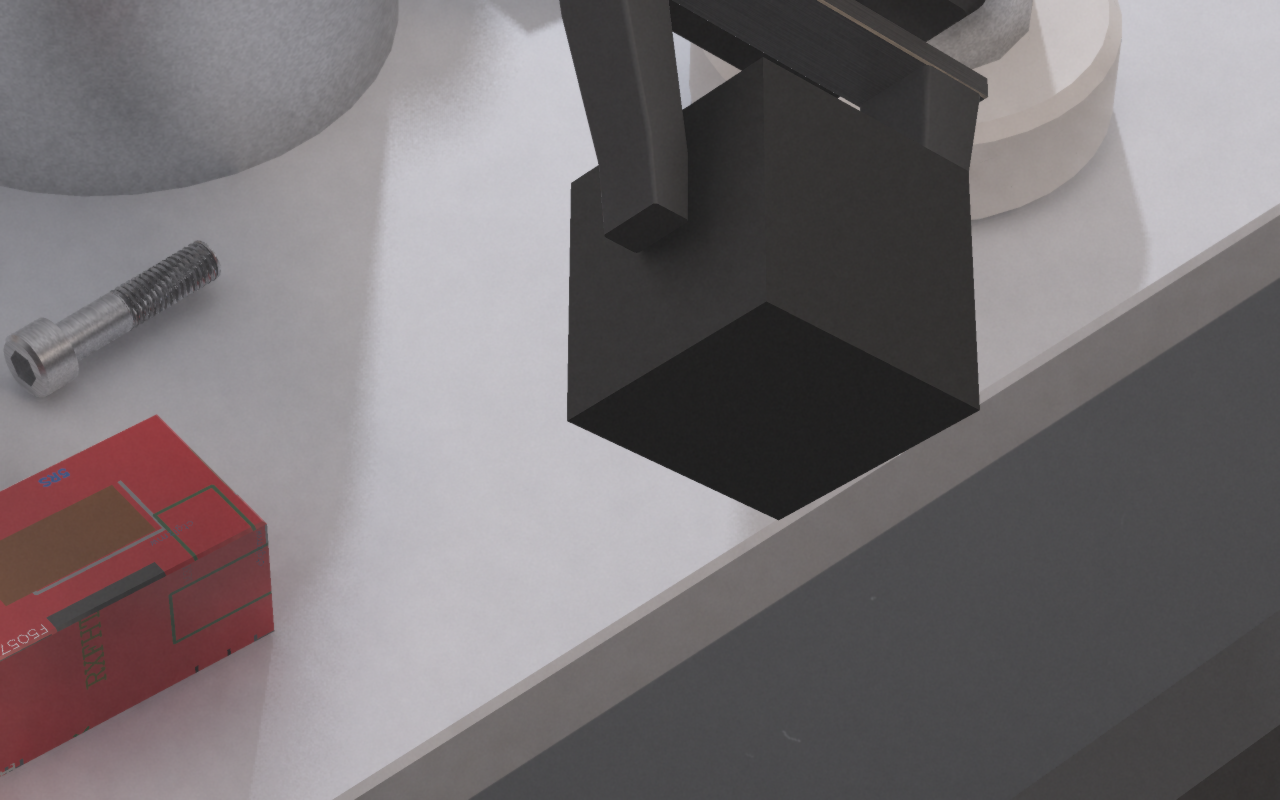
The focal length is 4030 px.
From where the picture was taken, the bolt at (104, 320) is about 105.7 cm away.
From where the picture was taken, the cube at (780, 300) is about 75.9 cm away.
From where the picture was taken, the surface at (585, 168) is about 112.6 cm away.
From where the picture was taken, the surface at (231, 633) is about 98.3 cm away.
